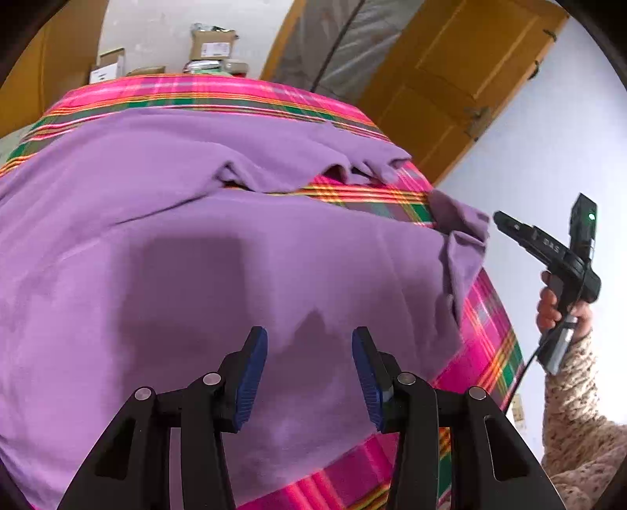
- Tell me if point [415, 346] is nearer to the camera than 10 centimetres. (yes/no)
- No
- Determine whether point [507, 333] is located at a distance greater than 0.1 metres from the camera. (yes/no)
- Yes
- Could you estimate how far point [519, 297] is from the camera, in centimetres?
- ~87.2 centimetres
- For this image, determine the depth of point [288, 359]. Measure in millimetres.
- ~151 millimetres
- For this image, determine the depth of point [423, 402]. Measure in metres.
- ~0.063 metres
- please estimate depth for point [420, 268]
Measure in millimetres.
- ~258 millimetres
